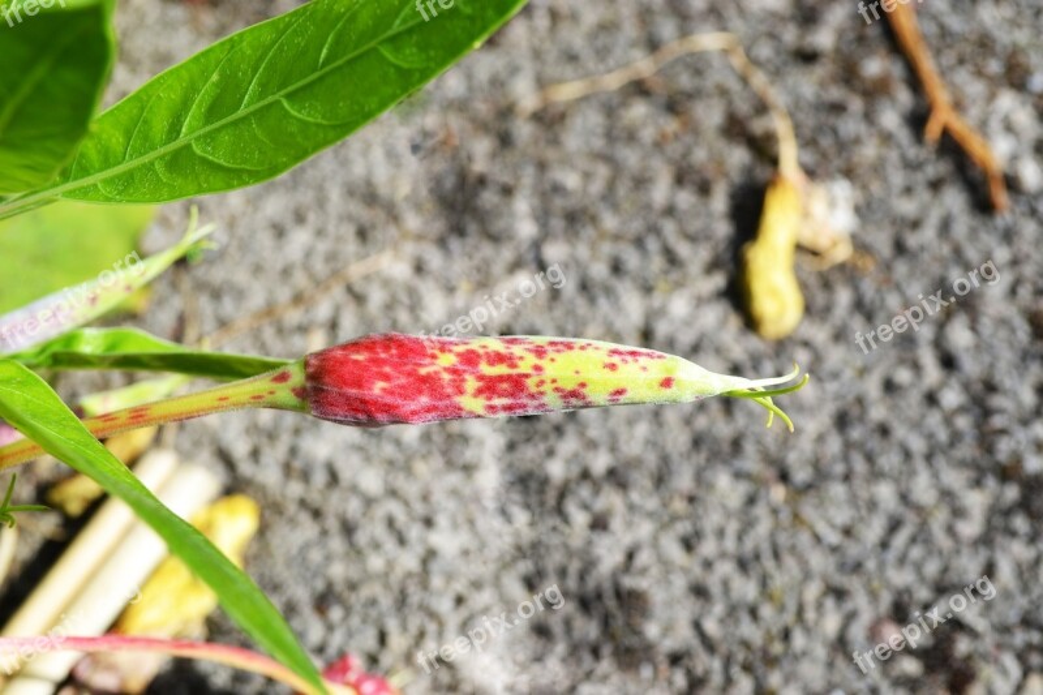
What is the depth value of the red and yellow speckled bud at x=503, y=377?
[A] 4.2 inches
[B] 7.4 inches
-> B
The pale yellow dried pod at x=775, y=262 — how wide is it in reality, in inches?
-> 0.4 inches
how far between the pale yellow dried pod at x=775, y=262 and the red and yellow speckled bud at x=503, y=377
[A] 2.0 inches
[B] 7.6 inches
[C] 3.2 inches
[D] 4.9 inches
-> D
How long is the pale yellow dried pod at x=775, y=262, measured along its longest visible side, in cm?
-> 3.2 centimeters
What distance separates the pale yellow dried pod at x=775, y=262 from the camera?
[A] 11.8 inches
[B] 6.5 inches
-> A
